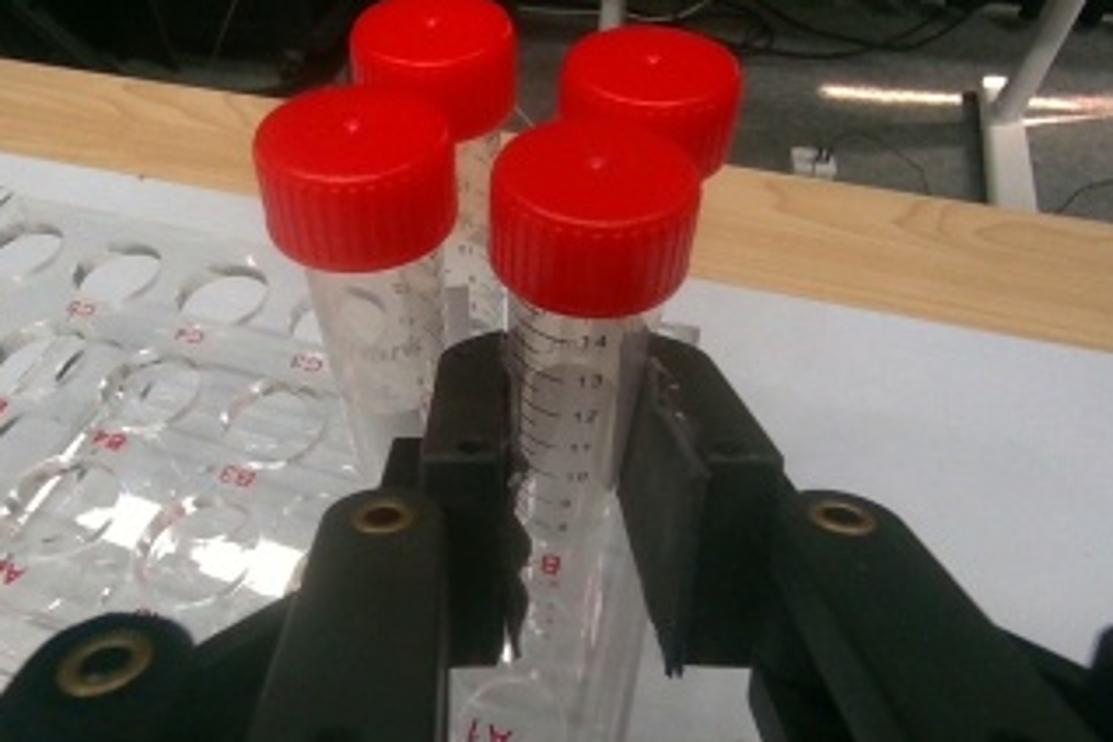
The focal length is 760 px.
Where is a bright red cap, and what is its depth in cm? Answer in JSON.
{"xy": [593, 194], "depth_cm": 5.9}
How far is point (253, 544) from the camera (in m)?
0.113
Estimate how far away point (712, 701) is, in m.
0.160
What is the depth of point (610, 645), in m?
0.083
